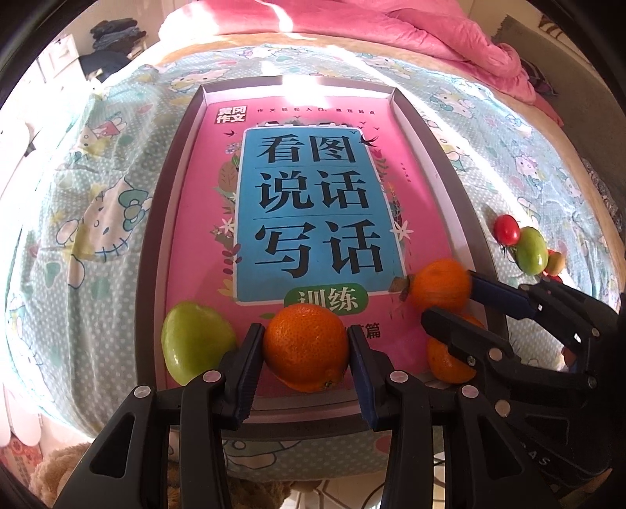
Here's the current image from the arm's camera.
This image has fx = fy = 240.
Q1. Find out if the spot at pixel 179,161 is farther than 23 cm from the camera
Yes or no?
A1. no

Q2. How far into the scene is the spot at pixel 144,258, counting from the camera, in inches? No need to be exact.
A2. roughly 5 in

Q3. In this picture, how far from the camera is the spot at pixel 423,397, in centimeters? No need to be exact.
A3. roughly 6 cm

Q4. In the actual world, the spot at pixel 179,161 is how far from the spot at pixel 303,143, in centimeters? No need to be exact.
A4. roughly 11 cm

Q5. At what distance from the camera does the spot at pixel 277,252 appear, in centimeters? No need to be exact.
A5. roughly 15 cm

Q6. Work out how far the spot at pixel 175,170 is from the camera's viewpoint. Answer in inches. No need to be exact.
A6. roughly 6 in

